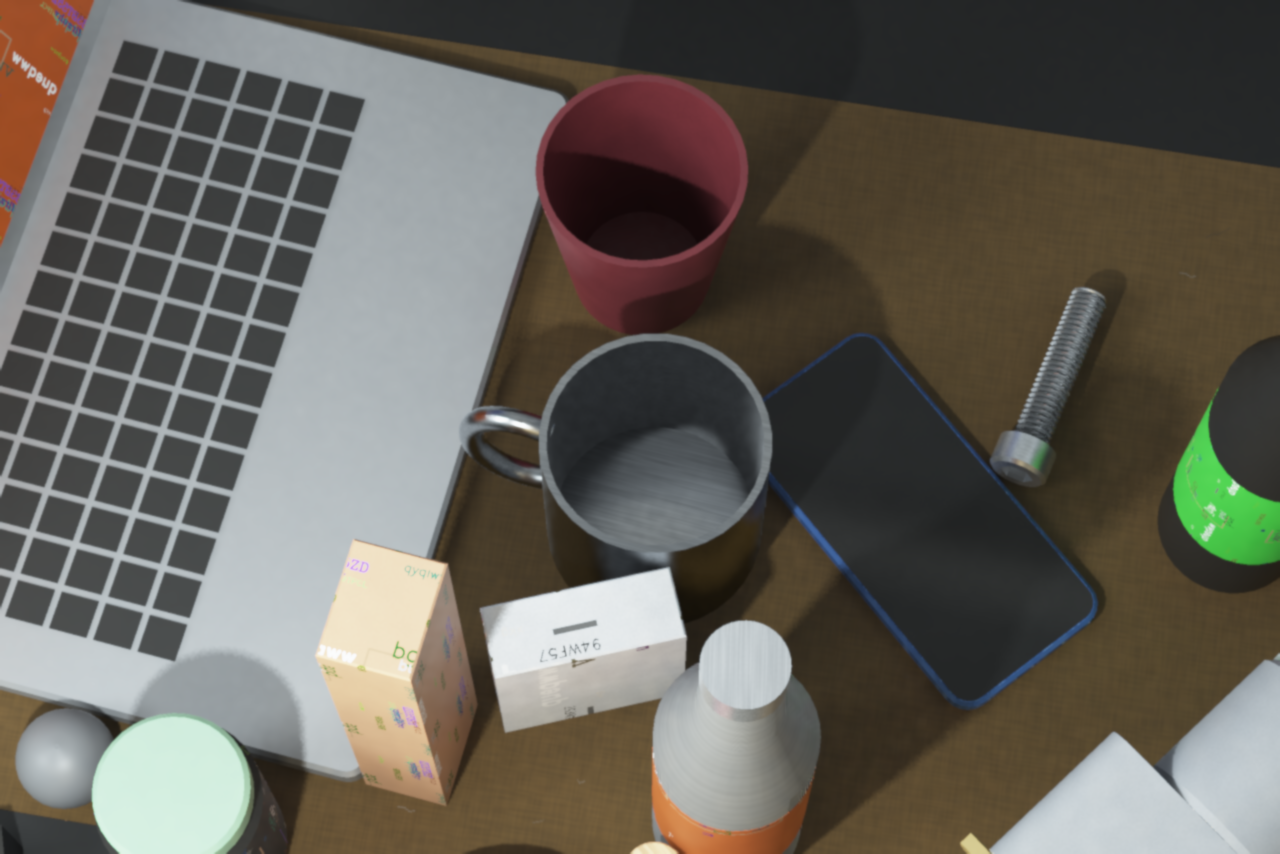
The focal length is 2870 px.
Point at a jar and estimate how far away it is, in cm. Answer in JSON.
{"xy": [184, 792], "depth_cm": 105.6}
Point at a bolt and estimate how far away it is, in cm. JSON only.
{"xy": [1049, 394], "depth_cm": 119.9}
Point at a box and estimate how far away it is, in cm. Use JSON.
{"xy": [399, 670], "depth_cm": 98.0}
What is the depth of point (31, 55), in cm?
123.2
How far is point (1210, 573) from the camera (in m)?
1.174
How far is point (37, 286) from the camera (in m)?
1.224
